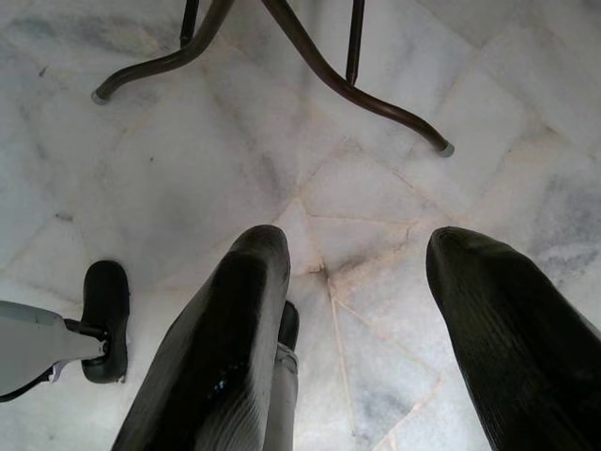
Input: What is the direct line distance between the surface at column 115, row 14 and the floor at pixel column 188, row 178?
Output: 35.2 centimetres
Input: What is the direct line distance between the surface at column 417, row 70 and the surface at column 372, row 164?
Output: 20.5 centimetres
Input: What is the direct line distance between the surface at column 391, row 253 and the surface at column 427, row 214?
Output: 9.5 centimetres
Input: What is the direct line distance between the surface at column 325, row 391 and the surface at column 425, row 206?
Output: 35.8 centimetres
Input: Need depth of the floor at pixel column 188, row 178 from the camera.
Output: 67.4 centimetres
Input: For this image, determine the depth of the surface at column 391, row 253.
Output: 65.6 centimetres
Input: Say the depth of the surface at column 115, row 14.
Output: 71.7 centimetres
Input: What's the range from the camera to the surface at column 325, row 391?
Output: 62.7 centimetres
